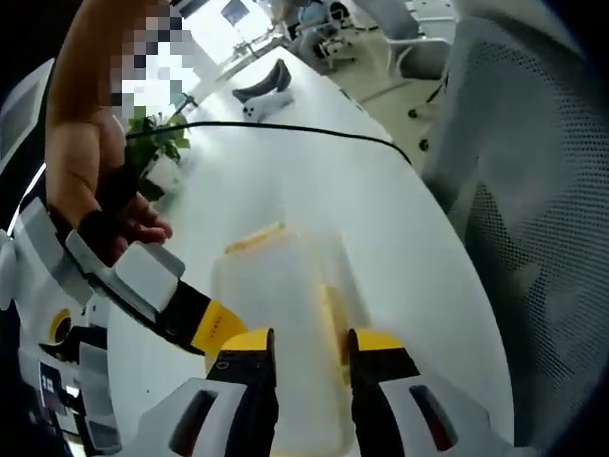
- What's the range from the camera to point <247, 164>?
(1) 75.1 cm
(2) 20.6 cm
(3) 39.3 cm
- (3)
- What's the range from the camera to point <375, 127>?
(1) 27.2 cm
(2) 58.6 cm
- (1)
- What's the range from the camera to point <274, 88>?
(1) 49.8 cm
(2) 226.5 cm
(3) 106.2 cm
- (1)
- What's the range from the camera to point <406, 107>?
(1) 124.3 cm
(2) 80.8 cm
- (1)
